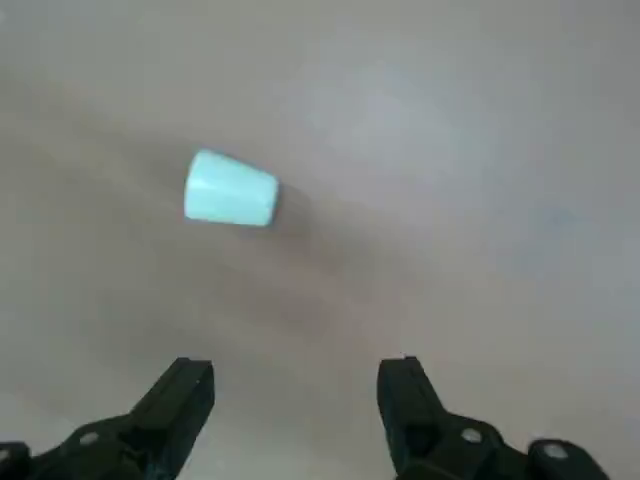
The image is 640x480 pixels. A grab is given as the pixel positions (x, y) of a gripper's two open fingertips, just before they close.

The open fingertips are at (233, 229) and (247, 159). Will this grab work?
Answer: Yes

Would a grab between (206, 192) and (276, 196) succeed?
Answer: No

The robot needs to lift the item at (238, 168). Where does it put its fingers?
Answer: [[231, 231], [243, 154]]

